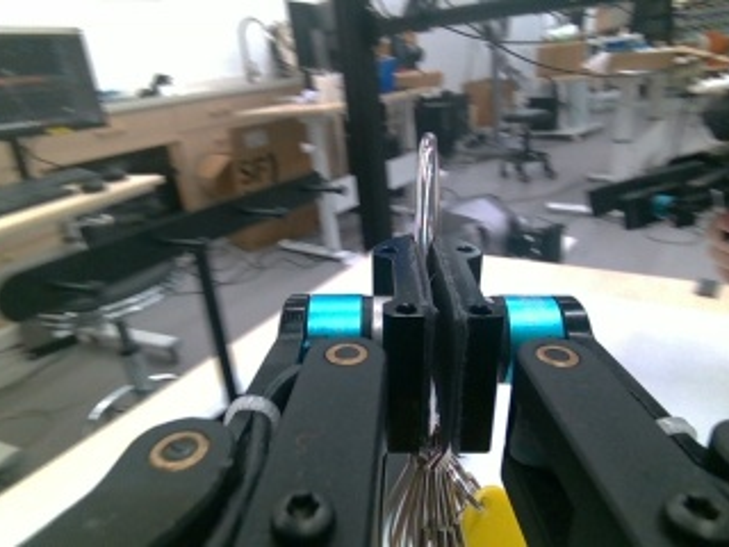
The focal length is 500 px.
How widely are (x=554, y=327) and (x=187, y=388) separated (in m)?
0.477

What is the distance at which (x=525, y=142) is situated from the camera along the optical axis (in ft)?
11.919

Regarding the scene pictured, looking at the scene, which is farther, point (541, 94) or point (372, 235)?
point (541, 94)

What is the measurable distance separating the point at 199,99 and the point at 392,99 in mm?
1066

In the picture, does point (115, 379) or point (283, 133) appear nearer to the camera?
point (115, 379)

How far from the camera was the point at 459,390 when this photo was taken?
86 millimetres

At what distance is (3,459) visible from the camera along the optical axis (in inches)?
51.04

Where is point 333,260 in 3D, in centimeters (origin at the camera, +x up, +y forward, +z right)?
(6.2, 244.8, -15.0)

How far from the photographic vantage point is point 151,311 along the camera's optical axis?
7.160ft

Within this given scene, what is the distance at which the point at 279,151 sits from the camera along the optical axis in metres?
2.651

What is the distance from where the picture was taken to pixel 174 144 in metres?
2.643

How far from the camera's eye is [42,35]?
5.193 feet

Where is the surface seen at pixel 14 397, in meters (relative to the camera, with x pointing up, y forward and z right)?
(-0.414, 1.668, -1.164)

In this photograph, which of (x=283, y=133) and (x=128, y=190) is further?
(x=283, y=133)

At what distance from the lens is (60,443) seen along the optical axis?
4.682ft

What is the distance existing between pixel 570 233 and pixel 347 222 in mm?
1223

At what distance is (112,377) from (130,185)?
2.190 feet
